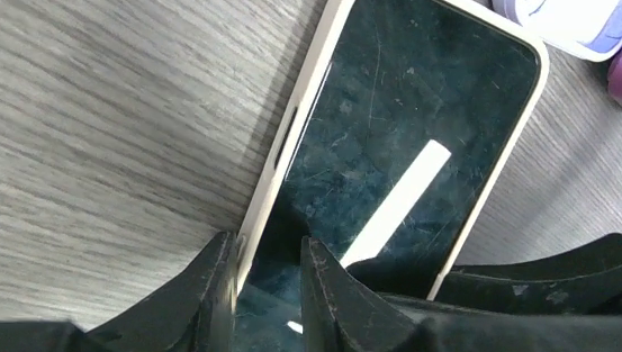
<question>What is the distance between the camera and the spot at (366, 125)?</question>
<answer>Around 14.4 cm.</answer>
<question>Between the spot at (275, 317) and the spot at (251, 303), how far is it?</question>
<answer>Roughly 1.1 cm.</answer>
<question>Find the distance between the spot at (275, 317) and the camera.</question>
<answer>Somewhere near 15.8 cm.</answer>
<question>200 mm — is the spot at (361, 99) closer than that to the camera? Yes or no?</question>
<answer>Yes</answer>
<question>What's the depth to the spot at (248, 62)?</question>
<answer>Roughly 13.0 cm.</answer>
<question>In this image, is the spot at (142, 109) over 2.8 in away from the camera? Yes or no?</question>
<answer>Yes</answer>
